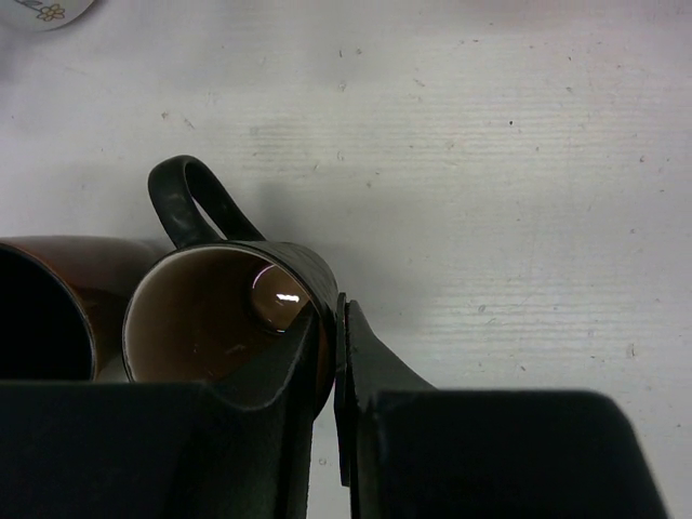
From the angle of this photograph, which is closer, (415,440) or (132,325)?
(415,440)

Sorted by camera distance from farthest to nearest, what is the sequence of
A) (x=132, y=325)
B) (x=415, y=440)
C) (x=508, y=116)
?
(x=508, y=116) > (x=132, y=325) > (x=415, y=440)

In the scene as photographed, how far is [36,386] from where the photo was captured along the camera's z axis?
0.132ft

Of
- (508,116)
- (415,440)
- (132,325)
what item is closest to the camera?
(415,440)

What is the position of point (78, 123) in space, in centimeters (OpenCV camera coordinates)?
(-13.3, -6.7, 20.2)

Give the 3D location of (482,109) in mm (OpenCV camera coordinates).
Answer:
(57, -67, 183)

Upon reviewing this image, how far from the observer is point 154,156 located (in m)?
0.200

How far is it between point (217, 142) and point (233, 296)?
0.073m

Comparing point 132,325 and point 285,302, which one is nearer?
point 132,325

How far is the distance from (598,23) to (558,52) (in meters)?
0.019

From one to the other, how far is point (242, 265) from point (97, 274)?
56 millimetres

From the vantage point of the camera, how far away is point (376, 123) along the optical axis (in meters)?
0.188

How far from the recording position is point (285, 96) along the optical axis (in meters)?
0.190

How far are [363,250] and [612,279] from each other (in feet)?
0.372

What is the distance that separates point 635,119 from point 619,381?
118mm

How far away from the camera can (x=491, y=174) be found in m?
0.187

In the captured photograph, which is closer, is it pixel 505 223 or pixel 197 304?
pixel 197 304

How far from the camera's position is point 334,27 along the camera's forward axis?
0.602 feet

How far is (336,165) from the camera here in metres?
0.193

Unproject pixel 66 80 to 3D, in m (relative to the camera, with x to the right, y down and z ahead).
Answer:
(-0.137, -0.087, 0.199)

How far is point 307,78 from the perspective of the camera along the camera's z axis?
0.616ft

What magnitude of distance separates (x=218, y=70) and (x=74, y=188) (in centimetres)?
9.4

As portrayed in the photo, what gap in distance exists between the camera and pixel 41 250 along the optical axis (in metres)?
0.126
